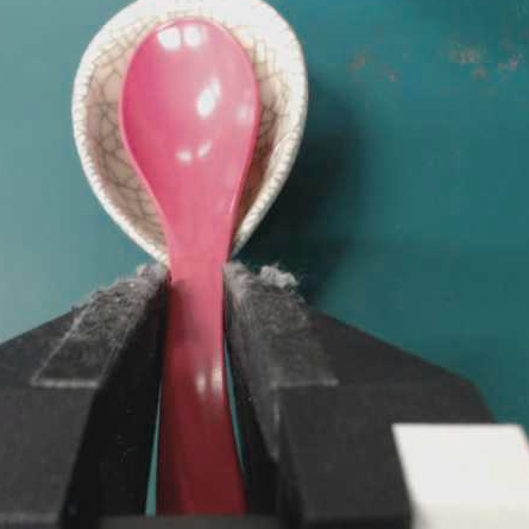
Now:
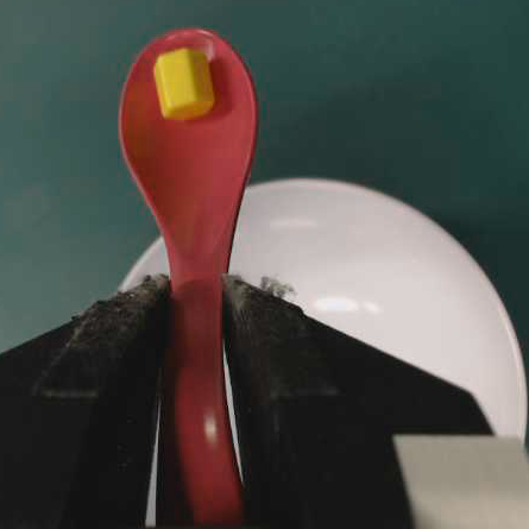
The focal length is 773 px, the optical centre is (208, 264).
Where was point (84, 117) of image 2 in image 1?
out of view
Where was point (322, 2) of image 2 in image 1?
out of view
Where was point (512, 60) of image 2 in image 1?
out of view
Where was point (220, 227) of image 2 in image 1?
moved
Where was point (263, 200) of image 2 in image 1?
out of view
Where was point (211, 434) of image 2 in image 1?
moved
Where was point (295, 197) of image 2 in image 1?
out of view
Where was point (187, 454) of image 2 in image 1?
moved
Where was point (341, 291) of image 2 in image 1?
out of view
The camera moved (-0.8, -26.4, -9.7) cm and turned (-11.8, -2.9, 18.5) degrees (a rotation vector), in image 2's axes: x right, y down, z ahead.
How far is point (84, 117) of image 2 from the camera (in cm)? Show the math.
Match in image 1: out of view, so can't triangulate
Depth ~ 39.4 cm
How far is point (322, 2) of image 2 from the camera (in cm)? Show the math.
Match in image 1: out of view, so can't triangulate
Depth ~ 36.5 cm
